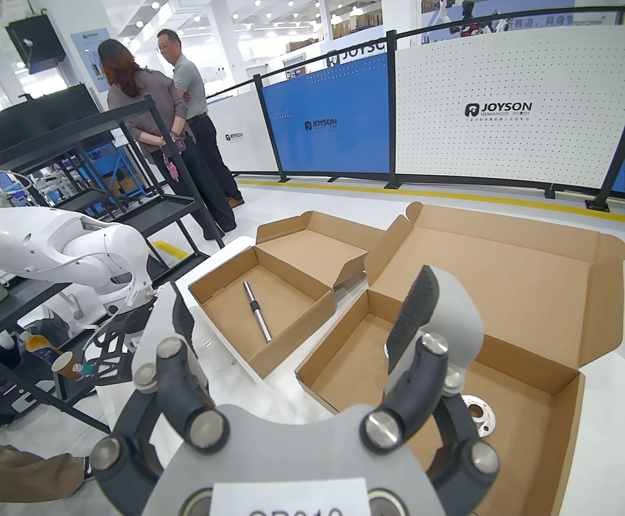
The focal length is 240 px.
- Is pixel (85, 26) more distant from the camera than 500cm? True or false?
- False.
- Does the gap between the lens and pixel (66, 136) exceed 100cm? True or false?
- False.
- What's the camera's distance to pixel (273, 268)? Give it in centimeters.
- About 62.3cm.
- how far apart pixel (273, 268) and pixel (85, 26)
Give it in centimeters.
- About 368.5cm.
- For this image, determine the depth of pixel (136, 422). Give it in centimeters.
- About 6.8cm.
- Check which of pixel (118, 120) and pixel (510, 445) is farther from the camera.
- Pixel (118, 120).
